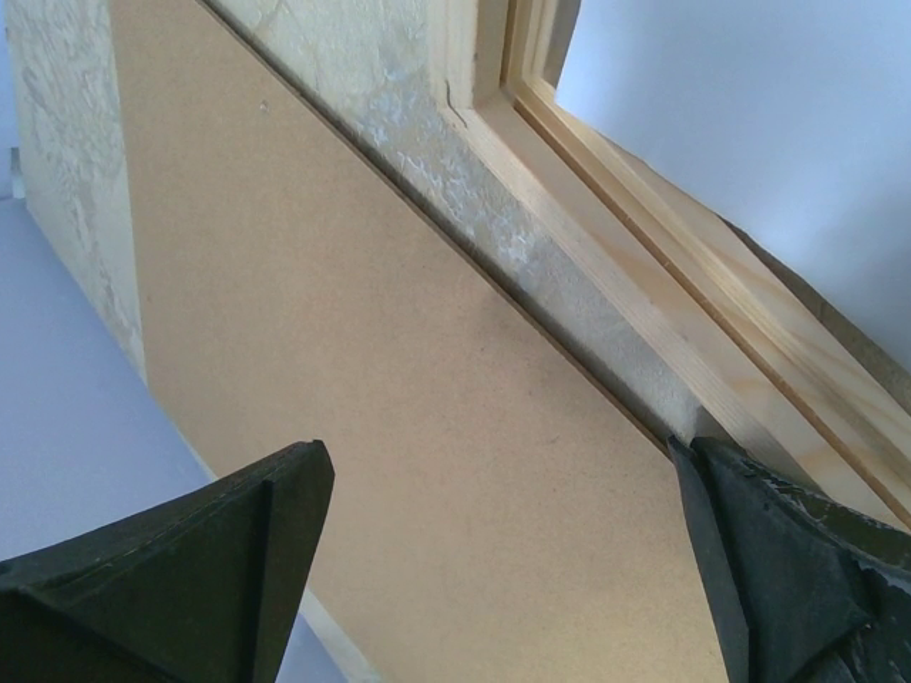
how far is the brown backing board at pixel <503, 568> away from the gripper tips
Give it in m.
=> 0.101 metres.
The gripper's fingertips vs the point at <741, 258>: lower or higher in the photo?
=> Lower.
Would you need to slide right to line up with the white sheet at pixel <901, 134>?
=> Yes.
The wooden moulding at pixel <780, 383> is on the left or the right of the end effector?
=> Right.
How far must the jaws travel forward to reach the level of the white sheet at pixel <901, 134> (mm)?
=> 11 millimetres.
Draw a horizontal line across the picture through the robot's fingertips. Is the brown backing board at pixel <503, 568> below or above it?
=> Below.
